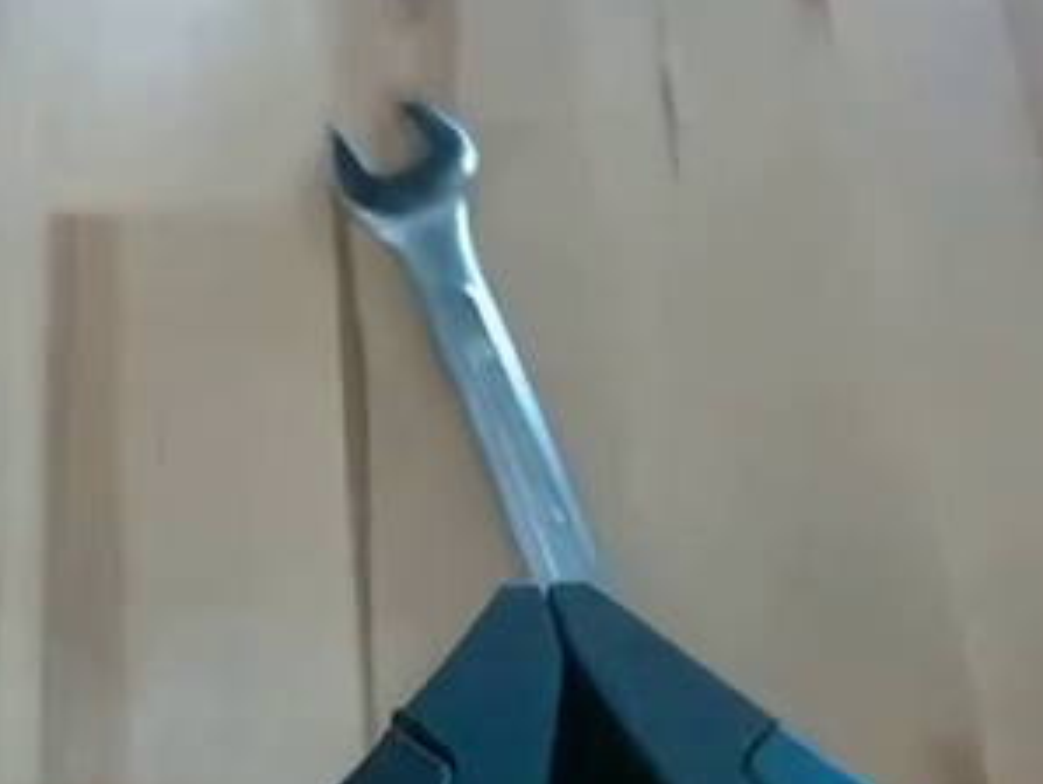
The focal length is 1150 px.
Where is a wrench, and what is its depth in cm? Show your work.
Pixel: (407, 204)
Edges: (406, 165), (525, 564)
Size in pixels = sqrt((525 - 406)^2 + (564 - 165)^2) = 416 px
True size ≈ 6.6 cm
Distance from the camera = focal length * true size / size in pixels = 1150 * 6.6 / 416 = 18.2 cm
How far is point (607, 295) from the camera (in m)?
0.179
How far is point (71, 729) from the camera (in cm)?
15.6
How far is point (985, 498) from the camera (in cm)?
17.5
